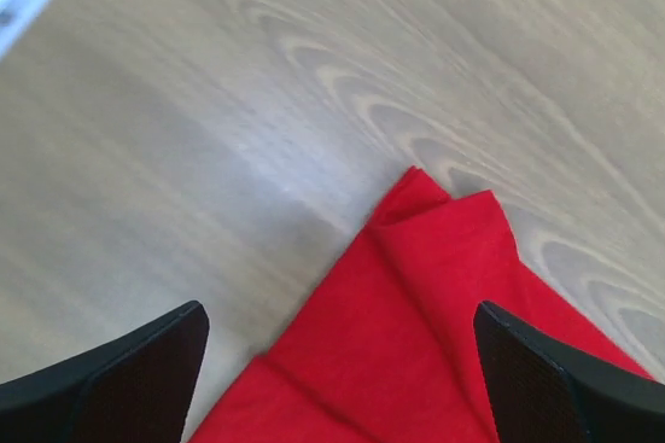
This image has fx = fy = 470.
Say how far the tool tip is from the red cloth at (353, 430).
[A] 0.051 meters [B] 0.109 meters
B
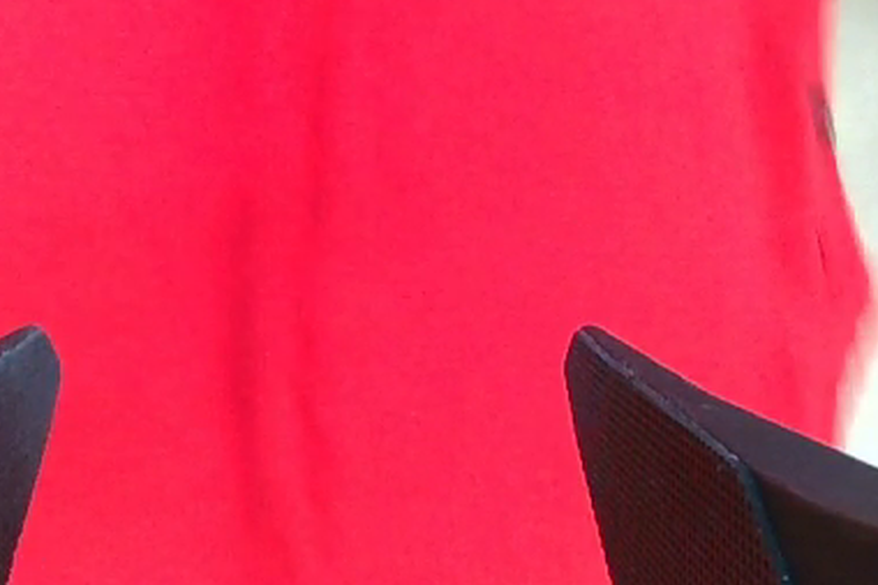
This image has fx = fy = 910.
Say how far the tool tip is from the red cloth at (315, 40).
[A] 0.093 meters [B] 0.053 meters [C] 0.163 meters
C
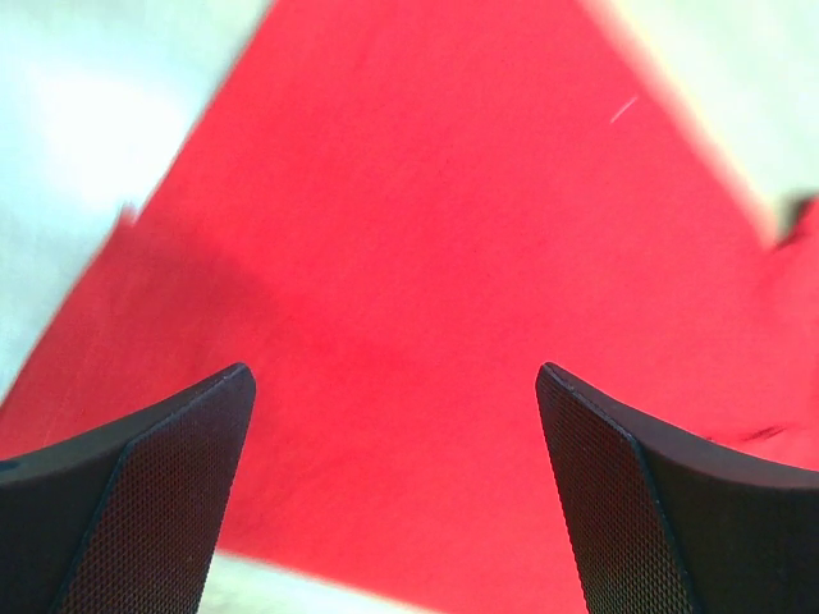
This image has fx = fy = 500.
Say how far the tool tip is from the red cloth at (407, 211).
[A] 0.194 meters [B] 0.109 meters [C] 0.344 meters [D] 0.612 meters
B
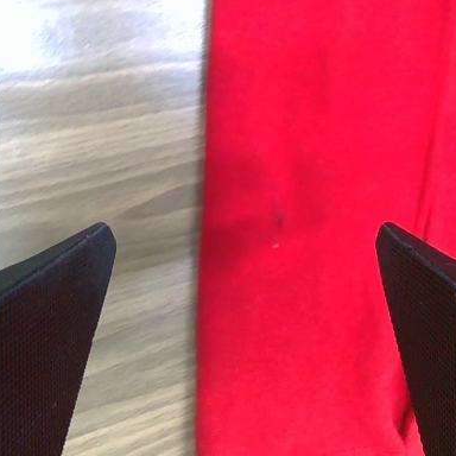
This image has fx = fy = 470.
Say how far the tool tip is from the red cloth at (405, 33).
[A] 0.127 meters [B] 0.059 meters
A
